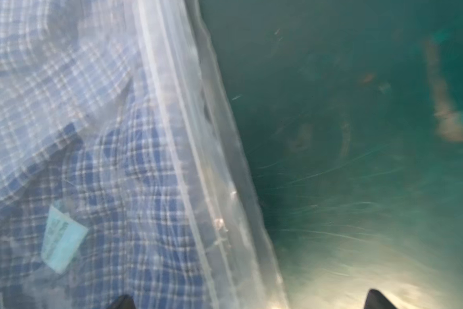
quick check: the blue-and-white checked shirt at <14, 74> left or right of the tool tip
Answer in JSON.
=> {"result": "left"}
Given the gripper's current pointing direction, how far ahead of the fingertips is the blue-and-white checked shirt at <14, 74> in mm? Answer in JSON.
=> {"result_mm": 88}
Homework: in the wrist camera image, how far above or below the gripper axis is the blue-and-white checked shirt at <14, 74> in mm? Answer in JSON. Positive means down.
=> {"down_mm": -46}
